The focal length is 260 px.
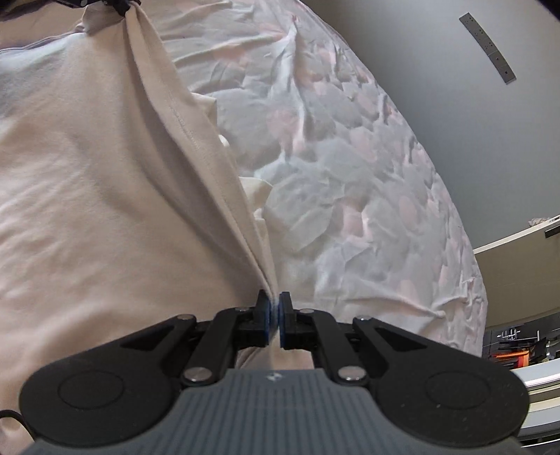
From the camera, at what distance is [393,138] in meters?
0.56

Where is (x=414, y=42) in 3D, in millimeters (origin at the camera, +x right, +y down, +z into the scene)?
(780, -1081, 1015)

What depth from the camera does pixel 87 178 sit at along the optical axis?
0.522 feet

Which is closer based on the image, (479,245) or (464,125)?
(464,125)

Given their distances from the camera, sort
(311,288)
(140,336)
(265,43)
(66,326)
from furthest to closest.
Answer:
(265,43), (311,288), (66,326), (140,336)

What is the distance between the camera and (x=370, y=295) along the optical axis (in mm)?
305

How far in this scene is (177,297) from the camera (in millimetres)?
164

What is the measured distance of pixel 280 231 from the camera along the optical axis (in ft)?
0.87

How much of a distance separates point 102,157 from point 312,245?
8.69 inches

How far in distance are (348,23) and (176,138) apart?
65.54 inches

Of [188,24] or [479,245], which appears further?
[479,245]

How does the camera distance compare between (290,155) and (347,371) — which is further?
(290,155)

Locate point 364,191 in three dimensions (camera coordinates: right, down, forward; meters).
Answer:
(0.135, -0.068, 0.384)

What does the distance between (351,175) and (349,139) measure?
0.292ft

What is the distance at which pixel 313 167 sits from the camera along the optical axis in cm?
33.2

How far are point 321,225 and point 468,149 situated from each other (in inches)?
55.03

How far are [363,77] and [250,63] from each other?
1.456 feet

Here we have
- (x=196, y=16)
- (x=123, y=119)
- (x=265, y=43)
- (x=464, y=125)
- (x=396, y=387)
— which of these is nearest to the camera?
(x=396, y=387)

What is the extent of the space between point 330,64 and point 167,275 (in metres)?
0.58

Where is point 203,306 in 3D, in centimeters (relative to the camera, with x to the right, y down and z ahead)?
(-4.9, 4.8, 17.1)

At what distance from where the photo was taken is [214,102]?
256 mm

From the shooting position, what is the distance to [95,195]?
159 millimetres

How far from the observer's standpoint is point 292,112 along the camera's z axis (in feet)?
1.15
